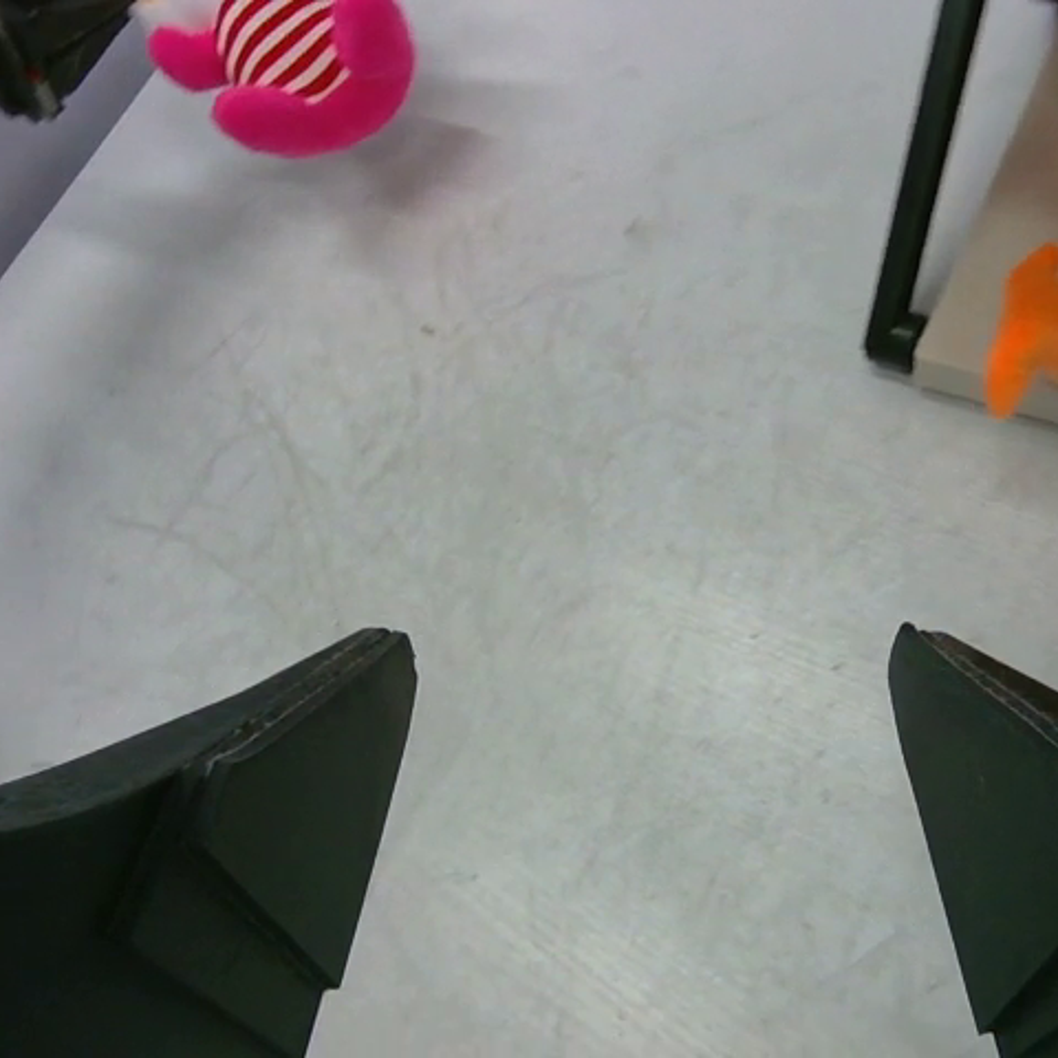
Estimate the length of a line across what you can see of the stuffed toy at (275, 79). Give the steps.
Actual span ≈ 13.1 cm
Endpoints: (173, 79), (411, 79)
Span in the image = 411 − 173 = 238 px
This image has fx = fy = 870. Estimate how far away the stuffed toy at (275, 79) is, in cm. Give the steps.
Depth = focal length × actual span / span in the image = 870 × 13.1 / 238 = 47.9 cm
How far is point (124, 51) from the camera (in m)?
0.672
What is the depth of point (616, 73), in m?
0.519
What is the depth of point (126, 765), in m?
0.084
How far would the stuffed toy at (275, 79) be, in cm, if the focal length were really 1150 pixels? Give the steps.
Depth = focal length × actual span / span in the image = 1150 × 13.1 / 238 = 63.3 cm
